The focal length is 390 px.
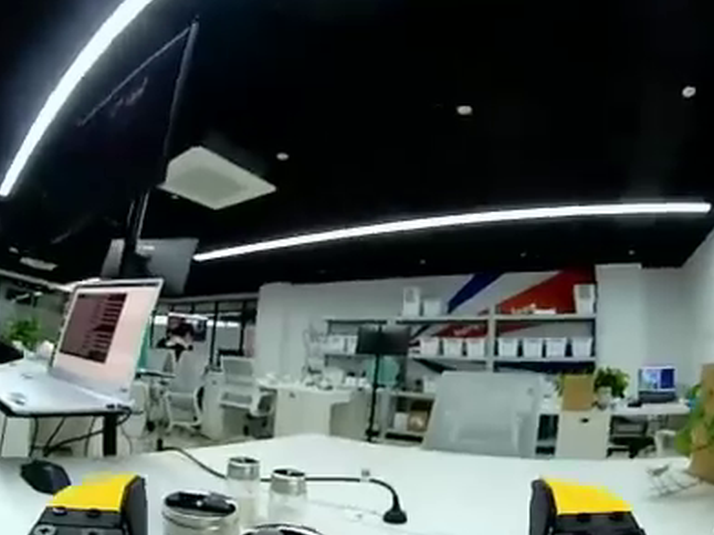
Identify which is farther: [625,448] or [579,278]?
[579,278]

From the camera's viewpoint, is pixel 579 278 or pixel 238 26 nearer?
pixel 238 26

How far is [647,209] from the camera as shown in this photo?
2899 mm

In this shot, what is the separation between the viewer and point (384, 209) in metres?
4.20

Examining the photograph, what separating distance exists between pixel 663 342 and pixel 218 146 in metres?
5.37

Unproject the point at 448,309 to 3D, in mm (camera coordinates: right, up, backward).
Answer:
(1331, -595, -5489)

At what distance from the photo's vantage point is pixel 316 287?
593.3cm

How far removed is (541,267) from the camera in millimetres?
5003

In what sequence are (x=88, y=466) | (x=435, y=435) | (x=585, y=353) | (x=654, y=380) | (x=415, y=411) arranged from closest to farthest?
(x=88, y=466), (x=435, y=435), (x=654, y=380), (x=585, y=353), (x=415, y=411)

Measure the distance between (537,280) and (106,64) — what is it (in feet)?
17.64

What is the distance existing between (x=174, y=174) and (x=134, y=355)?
9.866 feet

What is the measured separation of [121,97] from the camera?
722mm

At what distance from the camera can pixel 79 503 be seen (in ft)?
0.24

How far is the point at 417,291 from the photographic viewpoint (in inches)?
222.27

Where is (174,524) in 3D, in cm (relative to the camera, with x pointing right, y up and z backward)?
(-11.7, -16.2, -18.5)

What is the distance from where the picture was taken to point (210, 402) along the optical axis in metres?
3.76

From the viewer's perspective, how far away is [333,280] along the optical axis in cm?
593.1

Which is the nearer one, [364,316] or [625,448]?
[625,448]

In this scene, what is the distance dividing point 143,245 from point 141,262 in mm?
100

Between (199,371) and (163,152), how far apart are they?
8.965ft

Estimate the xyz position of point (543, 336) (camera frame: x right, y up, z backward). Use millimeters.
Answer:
(2465, -859, -4607)

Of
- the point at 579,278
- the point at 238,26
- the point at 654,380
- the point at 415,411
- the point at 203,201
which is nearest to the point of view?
the point at 238,26

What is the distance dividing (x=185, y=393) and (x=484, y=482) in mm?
2750
